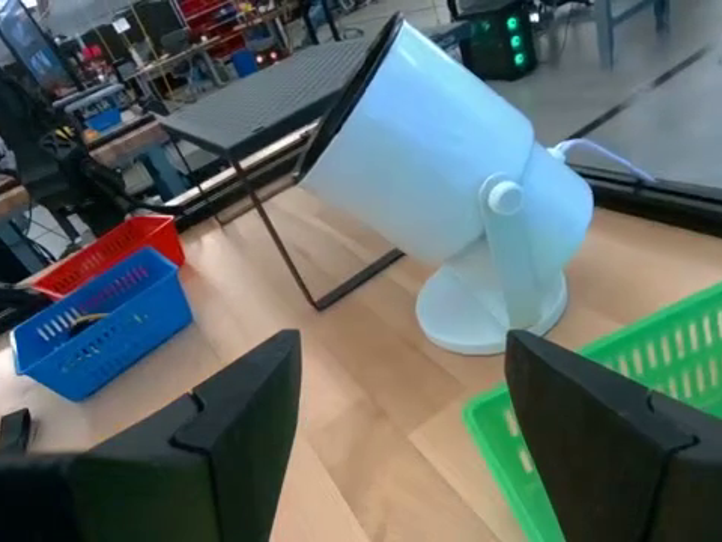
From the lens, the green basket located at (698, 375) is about 22 centimeters away.
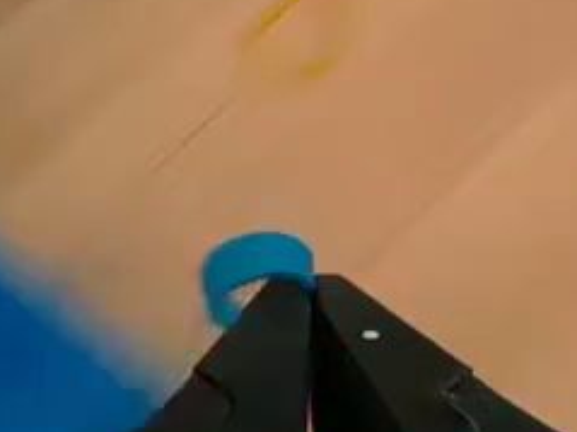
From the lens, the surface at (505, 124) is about 25 centimeters away.
